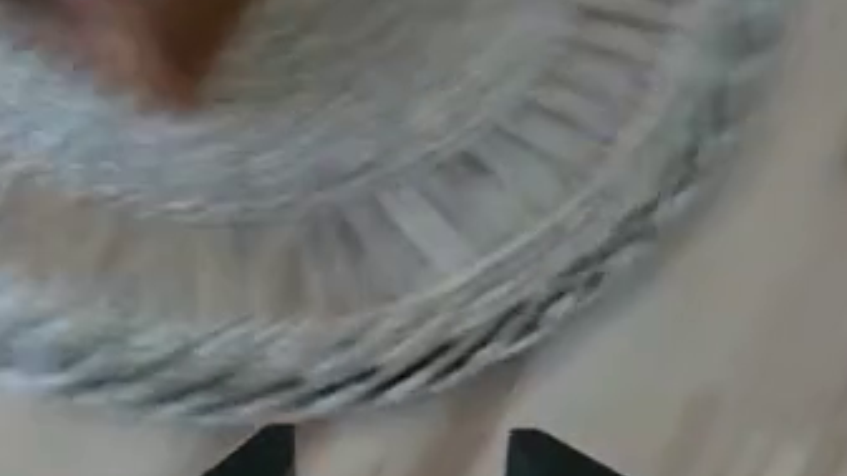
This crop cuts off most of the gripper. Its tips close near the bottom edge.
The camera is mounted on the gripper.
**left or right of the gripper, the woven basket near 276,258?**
Left.

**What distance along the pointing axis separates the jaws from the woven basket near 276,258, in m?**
0.163m.

